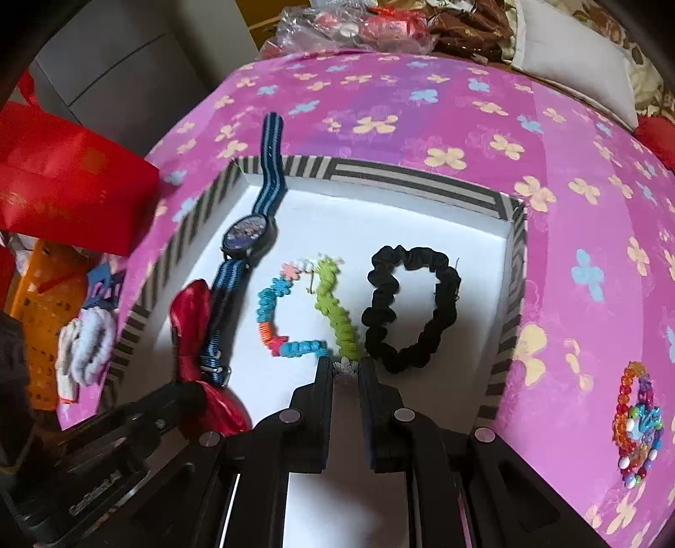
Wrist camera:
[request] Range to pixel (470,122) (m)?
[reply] 0.20 metres
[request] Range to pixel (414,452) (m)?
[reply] 0.06 metres
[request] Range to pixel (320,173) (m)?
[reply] 0.17 metres
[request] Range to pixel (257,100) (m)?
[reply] 0.31 metres
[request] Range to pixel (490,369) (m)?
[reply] 0.11 metres
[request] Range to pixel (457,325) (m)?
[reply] 0.13 metres
